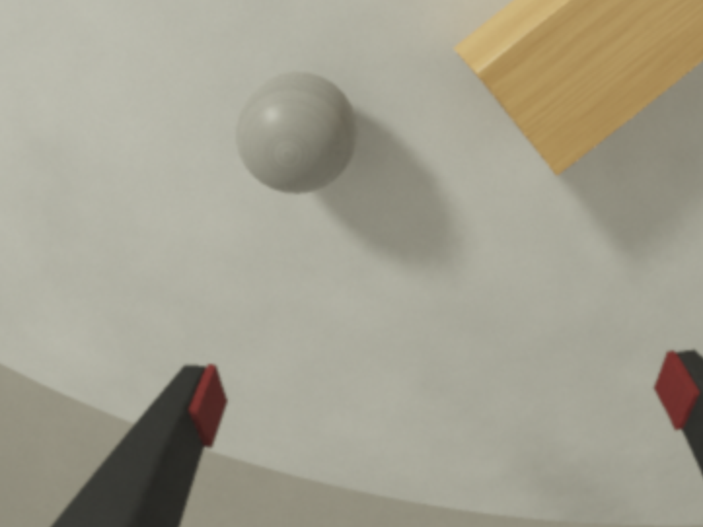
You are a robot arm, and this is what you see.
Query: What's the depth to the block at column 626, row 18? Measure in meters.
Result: About 0.116 m
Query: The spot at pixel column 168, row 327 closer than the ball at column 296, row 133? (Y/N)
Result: N
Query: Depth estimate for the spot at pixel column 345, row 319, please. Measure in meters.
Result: About 0.229 m
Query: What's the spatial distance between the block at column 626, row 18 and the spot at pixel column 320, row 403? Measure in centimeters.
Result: About 22.1 cm
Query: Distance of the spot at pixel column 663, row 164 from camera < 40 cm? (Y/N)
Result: Y
